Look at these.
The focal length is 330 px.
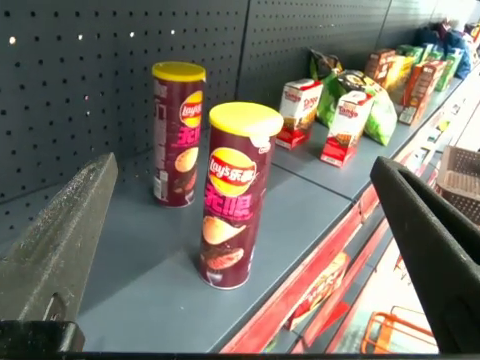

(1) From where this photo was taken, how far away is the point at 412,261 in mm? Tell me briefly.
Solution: Roughly 106 millimeters.
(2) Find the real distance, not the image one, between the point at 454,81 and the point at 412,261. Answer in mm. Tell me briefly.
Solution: It comes to 1968 millimeters.
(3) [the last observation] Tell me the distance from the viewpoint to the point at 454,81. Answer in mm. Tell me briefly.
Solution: Looks like 1706 millimeters.
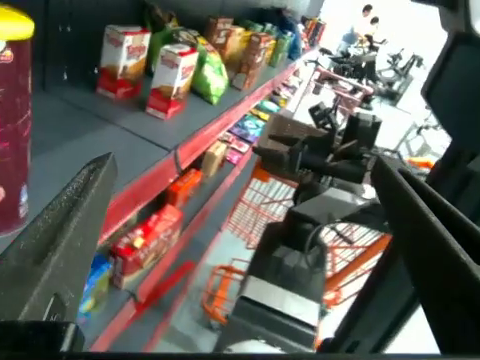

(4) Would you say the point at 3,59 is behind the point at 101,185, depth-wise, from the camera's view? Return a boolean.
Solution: true
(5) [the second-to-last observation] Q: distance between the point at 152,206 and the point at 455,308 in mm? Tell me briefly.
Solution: ~472 millimeters
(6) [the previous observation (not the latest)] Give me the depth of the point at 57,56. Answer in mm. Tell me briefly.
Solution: Depth: 403 millimeters.
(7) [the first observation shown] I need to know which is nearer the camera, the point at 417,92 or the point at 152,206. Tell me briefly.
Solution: That would be the point at 152,206.
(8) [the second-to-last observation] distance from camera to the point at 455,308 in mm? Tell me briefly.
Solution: Roughly 87 millimeters from the viewpoint.
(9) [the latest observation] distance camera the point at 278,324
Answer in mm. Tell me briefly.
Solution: It's 562 millimeters away.
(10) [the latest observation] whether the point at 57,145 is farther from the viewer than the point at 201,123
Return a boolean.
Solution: false
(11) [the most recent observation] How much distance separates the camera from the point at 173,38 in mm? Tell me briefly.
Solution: 812 millimeters.
